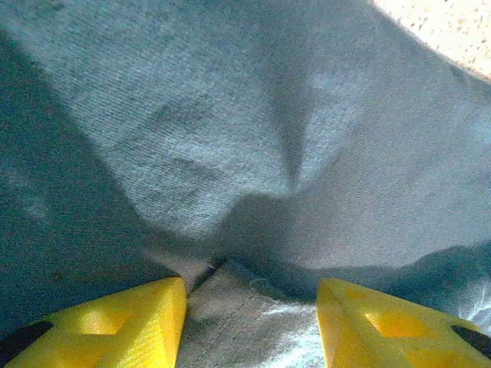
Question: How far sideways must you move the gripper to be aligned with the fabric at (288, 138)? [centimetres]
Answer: 1.3 centimetres right.

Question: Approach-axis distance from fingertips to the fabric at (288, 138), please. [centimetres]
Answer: 3.0 centimetres.

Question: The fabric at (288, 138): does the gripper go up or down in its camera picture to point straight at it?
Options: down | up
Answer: up

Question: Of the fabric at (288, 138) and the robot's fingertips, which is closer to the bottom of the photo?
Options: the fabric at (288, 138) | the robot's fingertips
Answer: the robot's fingertips

